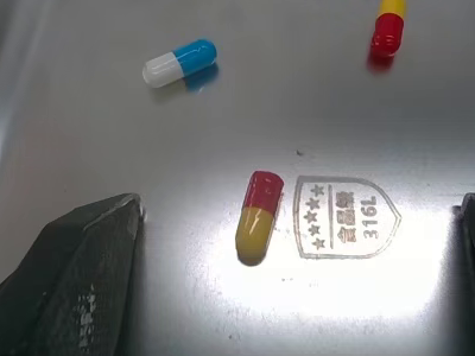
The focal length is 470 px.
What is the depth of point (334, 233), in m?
0.10
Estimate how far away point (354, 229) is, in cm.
10.1
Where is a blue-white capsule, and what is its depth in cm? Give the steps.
Position in the image: (194, 57)
Endpoints: (143, 78), (215, 48)
Size in pixels = √((215 - 143)² + (78 - 48)²) = 78 px
Actual size ≈ 1.9 cm
Depth = focal length × actual size / size in pixels = 470 × 1.9 / 78 = 11.4 cm
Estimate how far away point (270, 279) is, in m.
0.10
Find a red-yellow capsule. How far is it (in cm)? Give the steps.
Position in the image: (265, 186)
Endpoints: (245, 263), (268, 172)
Size in pixels = √((268 - 245)² + (263 - 172)²) = 94 px
Actual size ≈ 2.0 cm
Depth = focal length × actual size / size in pixels = 470 × 2.0 / 94 = 10.0 cm
